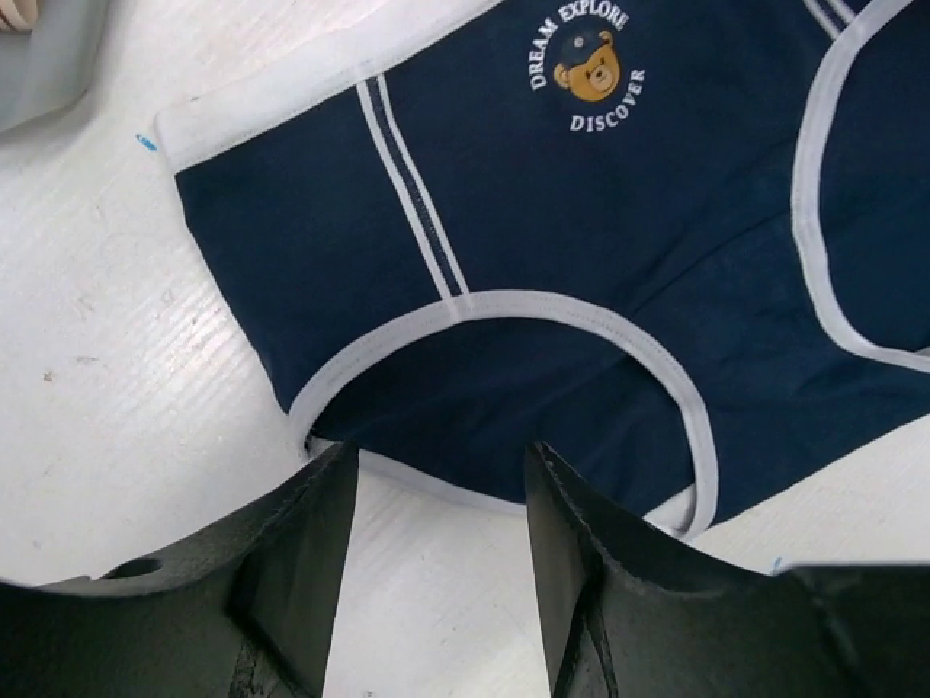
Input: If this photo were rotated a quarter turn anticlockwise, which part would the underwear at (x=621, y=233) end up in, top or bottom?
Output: top
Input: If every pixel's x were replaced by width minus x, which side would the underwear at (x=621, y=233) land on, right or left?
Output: left
